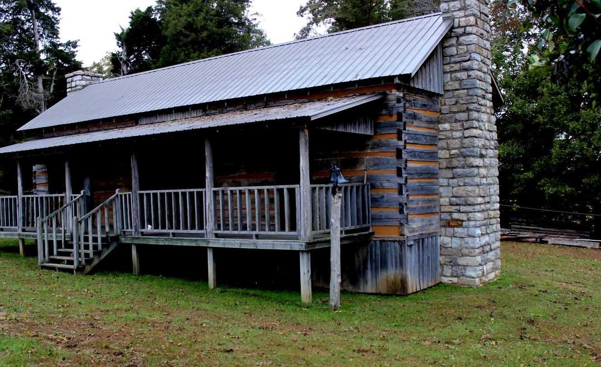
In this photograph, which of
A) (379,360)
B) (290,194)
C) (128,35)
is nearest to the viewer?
(379,360)

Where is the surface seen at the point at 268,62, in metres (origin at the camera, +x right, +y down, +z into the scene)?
(-0.89, -3.38, 16.49)

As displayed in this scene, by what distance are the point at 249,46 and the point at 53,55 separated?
1282cm

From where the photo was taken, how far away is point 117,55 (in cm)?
3979

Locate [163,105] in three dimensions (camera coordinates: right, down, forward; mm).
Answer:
(-3881, -2219, 16628)

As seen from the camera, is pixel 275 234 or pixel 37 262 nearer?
pixel 275 234

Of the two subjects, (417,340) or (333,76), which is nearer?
(417,340)

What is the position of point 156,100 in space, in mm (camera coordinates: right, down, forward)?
(-4214, -2436, 17257)

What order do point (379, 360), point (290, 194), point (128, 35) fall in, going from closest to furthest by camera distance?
point (379, 360), point (290, 194), point (128, 35)

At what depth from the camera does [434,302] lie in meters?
11.8

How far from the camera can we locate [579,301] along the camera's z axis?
12374 mm

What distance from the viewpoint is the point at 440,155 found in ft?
45.2

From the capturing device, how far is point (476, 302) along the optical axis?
1180 centimetres

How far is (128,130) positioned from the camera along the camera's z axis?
15602 mm

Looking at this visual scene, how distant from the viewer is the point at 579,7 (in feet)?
13.2

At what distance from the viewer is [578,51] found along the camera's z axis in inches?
180

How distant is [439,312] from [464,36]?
6574 millimetres

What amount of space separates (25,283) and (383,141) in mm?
8204

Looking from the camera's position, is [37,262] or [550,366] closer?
[550,366]

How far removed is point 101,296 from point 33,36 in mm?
33163

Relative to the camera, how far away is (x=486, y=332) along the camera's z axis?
9.69 m

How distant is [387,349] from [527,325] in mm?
3297

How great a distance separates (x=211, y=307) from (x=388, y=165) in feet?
15.1
